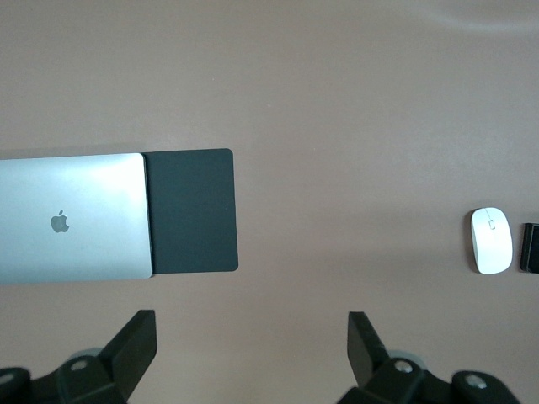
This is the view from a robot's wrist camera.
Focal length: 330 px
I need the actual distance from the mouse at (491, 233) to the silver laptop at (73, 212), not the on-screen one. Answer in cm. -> 69.2 cm
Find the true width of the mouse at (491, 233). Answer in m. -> 0.062 m
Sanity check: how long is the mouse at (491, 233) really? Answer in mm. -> 109 mm
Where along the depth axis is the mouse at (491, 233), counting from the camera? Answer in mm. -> 530 mm
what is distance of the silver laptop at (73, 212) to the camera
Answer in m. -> 0.542 m
